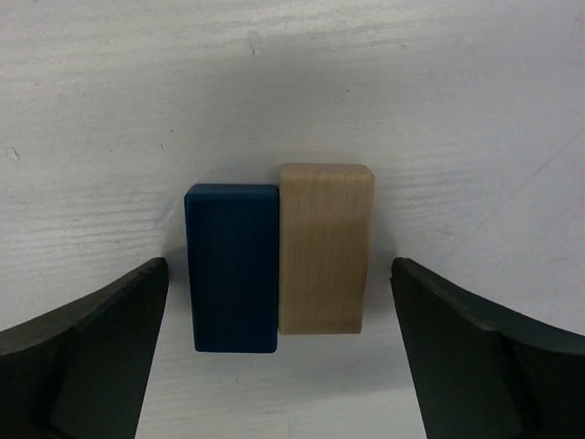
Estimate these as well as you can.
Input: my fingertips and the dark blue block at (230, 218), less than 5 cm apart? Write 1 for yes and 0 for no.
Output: 1
